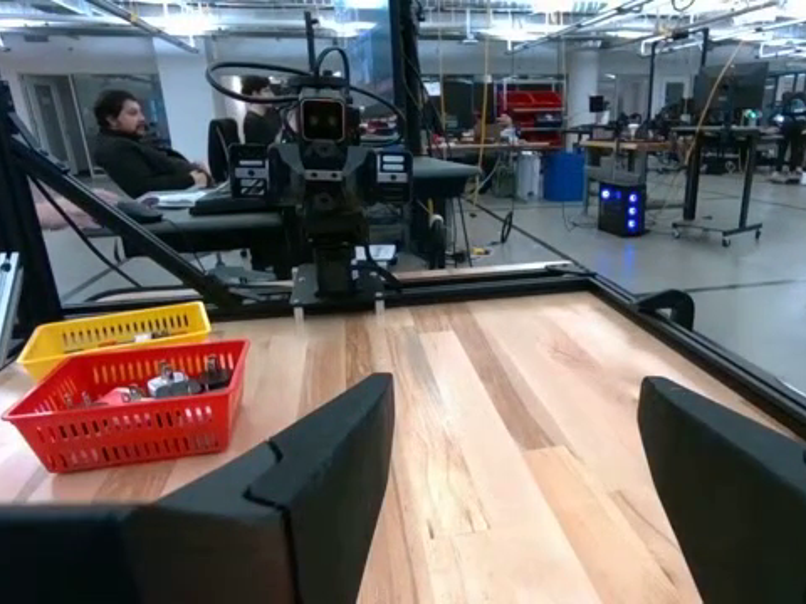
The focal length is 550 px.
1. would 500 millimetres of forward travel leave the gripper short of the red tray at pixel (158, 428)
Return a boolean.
false
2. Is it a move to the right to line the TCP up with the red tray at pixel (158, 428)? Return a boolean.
false
